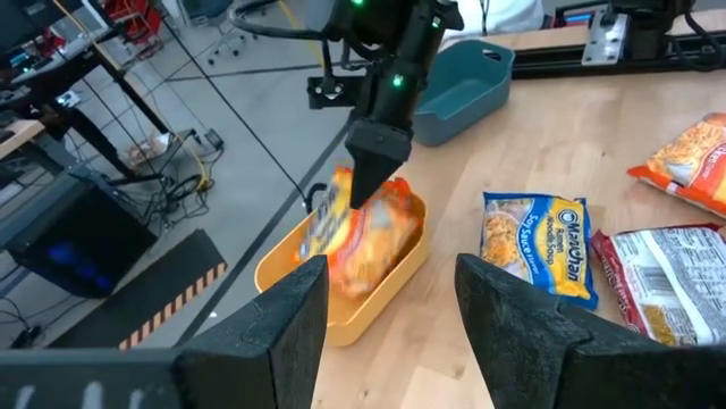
The z-distance from the camera to the spot at (x=577, y=233) is 1.3 ft.
In this photo, of the spot at (x=72, y=206) and the spot at (x=352, y=305), the more distant one is the spot at (x=72, y=206).
The spot at (x=577, y=233) and the spot at (x=72, y=206) are 7.7 ft apart.
Seen from the camera, the spot at (x=276, y=182) lies at a depth of 7.5 ft.
The camera sees the spot at (x=64, y=61) at a depth of 7.2 ft.
The Euclidean distance from the spot at (x=64, y=61) to the spot at (x=429, y=255) measures 9.0 ft.
In terms of distance to the camera, between the spot at (x=429, y=255) and the spot at (x=51, y=152) the larger belongs to the spot at (x=51, y=152).
distance from the spot at (x=352, y=305) to the spot at (x=276, y=182) is roughly 6.4 ft
